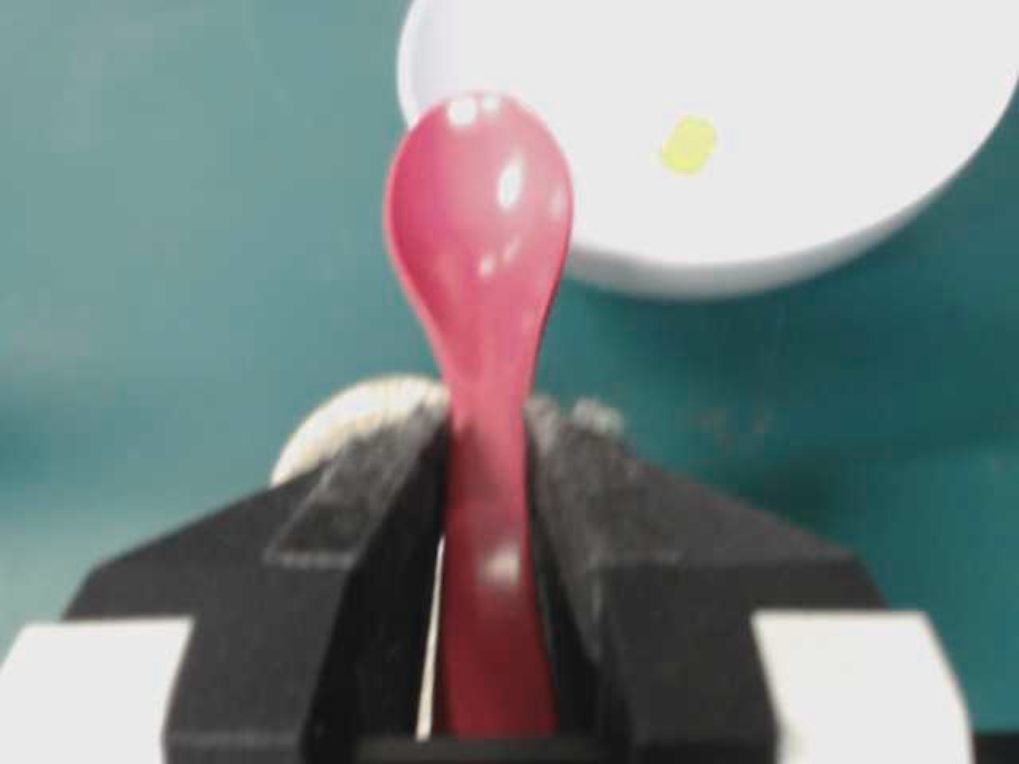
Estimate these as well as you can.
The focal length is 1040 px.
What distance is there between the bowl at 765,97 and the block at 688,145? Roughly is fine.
~4 centimetres
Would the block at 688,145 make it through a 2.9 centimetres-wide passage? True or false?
True
